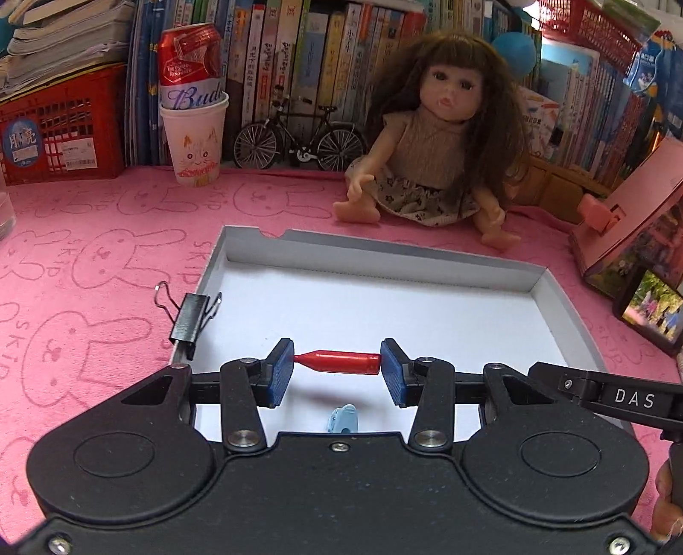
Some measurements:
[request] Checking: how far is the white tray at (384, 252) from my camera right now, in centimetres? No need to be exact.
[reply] approx. 25 centimetres
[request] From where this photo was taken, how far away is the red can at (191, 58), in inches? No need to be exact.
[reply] approx. 9 inches
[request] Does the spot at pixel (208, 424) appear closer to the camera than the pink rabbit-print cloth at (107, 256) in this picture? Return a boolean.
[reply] true
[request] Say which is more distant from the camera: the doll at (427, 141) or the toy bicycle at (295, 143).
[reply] the toy bicycle
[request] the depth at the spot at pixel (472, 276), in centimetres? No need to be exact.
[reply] approx. 27 centimetres
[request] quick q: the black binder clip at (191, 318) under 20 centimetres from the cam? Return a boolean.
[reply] true
